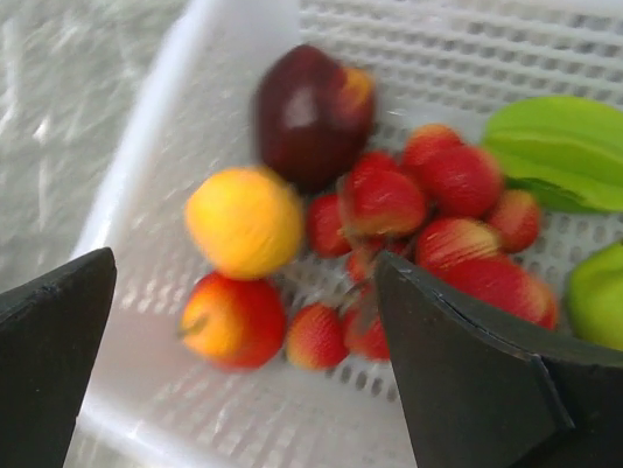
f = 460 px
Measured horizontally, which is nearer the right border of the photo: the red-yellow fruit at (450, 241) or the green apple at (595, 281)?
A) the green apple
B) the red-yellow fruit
A
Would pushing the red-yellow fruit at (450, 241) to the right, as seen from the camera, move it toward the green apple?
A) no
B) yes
B
